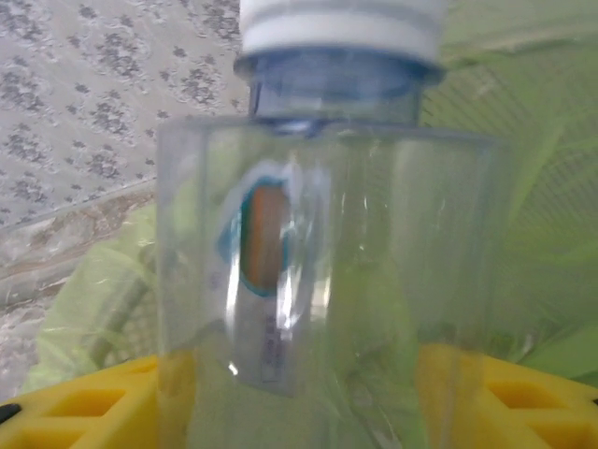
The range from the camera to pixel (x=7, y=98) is 0.386 meters.
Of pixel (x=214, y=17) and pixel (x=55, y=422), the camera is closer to pixel (x=55, y=422).
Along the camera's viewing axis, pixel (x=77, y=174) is 0.494 meters out.
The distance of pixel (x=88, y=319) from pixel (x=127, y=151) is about 0.444 meters.
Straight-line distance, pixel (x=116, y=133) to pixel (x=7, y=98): 0.109 meters.
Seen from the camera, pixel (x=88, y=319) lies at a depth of 0.089 meters.
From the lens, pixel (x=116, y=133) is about 0.451 meters away.
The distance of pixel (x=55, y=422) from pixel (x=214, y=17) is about 0.387 meters.
